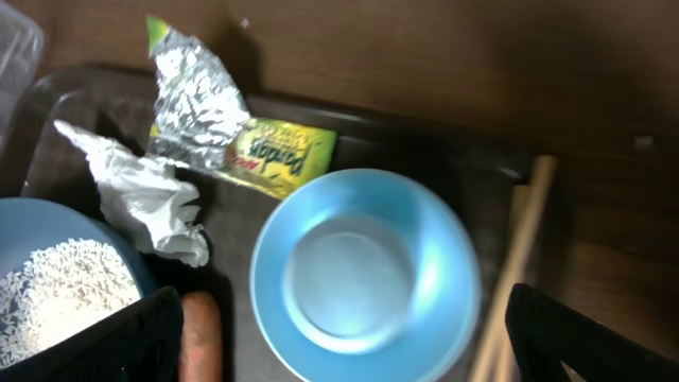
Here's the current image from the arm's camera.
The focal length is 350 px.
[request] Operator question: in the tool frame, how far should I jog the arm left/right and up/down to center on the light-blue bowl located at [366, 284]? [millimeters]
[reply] Right by 12 millimeters and down by 23 millimeters.
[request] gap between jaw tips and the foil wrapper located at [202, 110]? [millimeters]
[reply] 189 millimeters.
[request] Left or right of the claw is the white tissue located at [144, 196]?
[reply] Left.
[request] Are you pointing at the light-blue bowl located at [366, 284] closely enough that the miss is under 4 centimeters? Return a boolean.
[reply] True
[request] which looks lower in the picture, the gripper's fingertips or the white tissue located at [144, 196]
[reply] The gripper's fingertips.
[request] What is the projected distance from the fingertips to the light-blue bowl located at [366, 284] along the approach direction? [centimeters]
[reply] 4.1 centimeters.
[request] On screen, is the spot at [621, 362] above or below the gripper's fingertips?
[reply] Below.
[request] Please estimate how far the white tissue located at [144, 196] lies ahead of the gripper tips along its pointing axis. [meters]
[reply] 0.136 meters.
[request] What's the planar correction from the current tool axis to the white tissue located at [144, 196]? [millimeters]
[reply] Left by 130 millimeters and down by 29 millimeters.
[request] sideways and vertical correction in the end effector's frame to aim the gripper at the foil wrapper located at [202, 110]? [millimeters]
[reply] Left by 93 millimeters and up by 23 millimeters.
